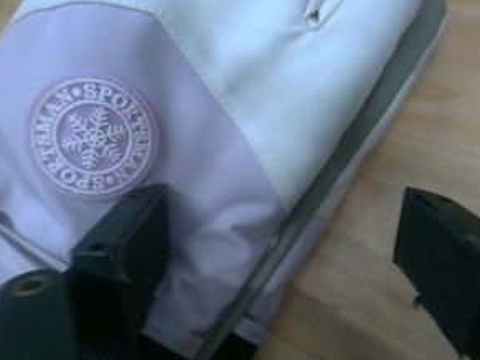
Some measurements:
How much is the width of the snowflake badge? 3.2 cm
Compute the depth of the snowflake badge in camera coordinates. 10.3 cm
